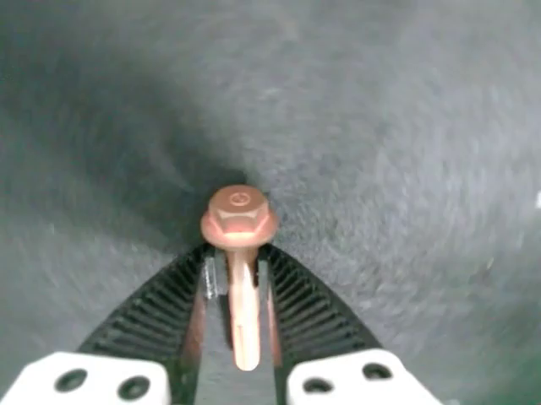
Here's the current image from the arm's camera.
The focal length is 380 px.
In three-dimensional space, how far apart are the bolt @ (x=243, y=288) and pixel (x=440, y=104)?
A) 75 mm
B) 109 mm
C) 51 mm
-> A
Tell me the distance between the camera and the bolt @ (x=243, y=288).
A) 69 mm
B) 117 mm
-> B
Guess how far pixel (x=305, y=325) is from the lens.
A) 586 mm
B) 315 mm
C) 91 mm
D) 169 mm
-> C
